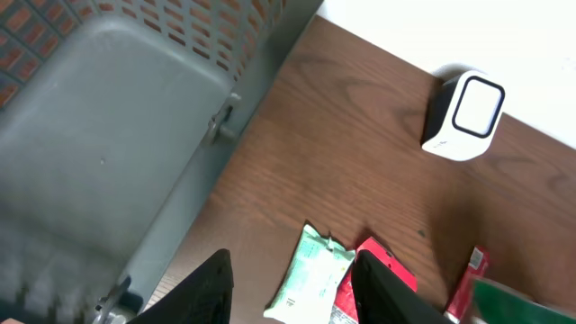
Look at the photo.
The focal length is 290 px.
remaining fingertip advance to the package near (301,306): 0.188 m.
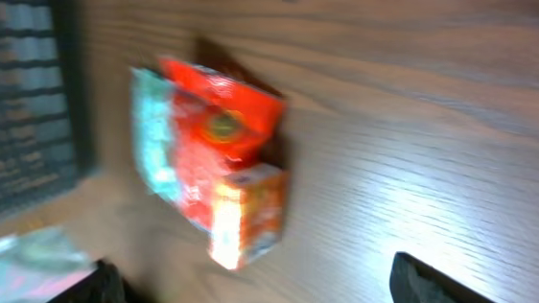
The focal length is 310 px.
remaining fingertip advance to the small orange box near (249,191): 0.121 m.
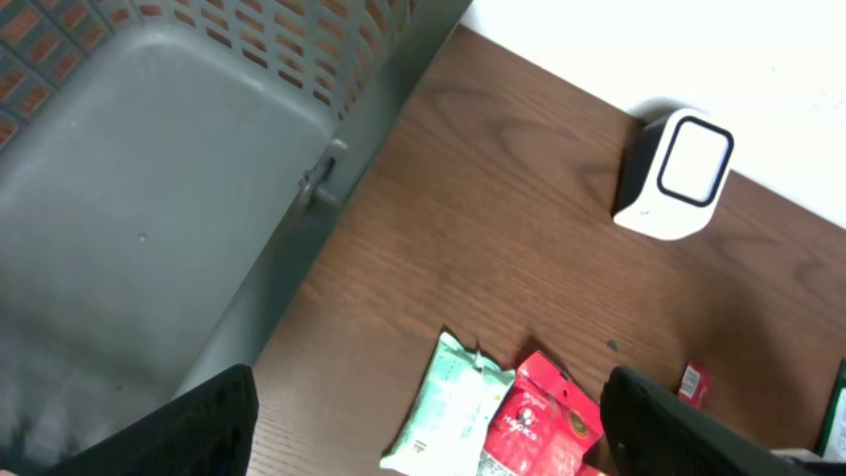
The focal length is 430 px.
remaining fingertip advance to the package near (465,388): 0.225 m.
